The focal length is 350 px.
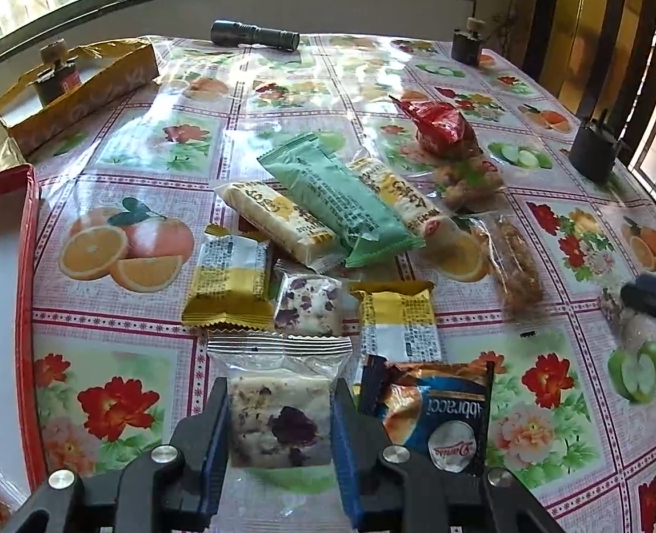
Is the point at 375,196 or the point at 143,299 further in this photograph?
the point at 375,196

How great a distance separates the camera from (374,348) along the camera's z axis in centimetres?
16.8

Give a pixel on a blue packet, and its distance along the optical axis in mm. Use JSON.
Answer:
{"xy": [438, 413], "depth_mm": 136}

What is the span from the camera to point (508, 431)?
0.154 metres

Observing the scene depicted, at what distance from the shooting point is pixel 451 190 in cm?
25.7

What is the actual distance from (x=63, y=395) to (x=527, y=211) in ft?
1.167

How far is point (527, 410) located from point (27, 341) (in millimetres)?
268

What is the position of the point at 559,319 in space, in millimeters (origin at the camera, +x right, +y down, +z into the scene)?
(160, 32, 201)

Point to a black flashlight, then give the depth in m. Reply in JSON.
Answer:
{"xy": [256, 35], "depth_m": 0.496}

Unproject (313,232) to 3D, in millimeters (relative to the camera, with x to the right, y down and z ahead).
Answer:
(-8, -20, 206)

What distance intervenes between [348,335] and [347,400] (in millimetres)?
77

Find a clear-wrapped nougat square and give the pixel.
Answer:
[278,427]

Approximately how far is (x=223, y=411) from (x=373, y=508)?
0.172 ft

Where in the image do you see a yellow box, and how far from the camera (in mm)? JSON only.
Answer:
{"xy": [79, 93], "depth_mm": 257}

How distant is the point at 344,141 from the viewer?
309 mm

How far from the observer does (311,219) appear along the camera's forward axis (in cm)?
22.1

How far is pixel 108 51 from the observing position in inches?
14.49

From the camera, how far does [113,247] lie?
0.194 m

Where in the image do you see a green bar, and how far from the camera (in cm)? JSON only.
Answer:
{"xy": [335, 196], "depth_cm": 22.0}

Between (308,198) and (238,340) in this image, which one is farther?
(308,198)

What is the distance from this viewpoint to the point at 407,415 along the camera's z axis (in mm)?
137

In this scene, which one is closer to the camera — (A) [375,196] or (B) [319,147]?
(A) [375,196]
